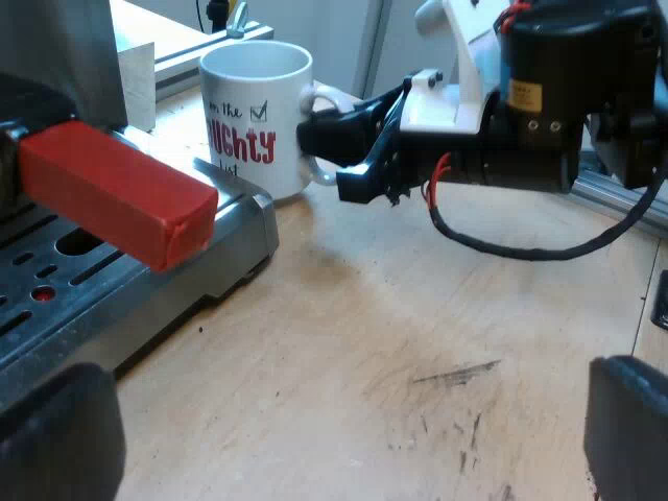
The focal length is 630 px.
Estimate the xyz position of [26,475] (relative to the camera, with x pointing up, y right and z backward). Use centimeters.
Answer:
(-2.7, -4.1, -8.2)

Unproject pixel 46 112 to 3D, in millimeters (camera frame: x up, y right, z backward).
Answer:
(38, -73, -158)

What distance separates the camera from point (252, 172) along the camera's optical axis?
18.28 inches

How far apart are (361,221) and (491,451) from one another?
217mm

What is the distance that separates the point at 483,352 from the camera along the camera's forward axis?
41.2 cm

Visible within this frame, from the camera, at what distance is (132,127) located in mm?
446

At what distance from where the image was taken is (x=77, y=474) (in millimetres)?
95

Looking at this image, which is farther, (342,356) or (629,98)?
(342,356)

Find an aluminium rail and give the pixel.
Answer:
(616, 193)

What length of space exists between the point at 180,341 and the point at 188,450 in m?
0.074

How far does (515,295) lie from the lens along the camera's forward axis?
18.34 inches

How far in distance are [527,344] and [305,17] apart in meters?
1.169

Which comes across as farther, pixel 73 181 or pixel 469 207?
pixel 469 207

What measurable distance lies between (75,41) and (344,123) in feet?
0.557

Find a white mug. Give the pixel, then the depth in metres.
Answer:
(255, 115), 0.434 metres

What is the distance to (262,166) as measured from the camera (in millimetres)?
461

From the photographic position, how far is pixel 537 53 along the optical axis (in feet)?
1.022

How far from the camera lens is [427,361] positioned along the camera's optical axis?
15.61 inches

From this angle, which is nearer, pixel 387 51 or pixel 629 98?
pixel 629 98
